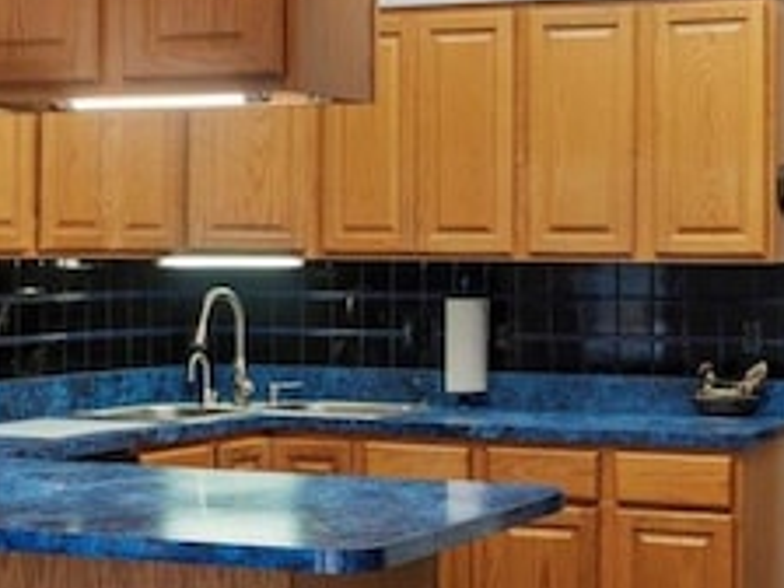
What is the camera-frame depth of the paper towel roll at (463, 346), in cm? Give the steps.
Opposite edges: (466, 296), (466, 397)
Real size parallel to the image plane ≈ 30.8 cm
Size in pixels = 397 − 296 = 101 px
Focal length ≈ 1910 px
Distance = focal length × real size ÷ size in pixels = 1910 × 30.8 ÷ 101 = 582.5 cm
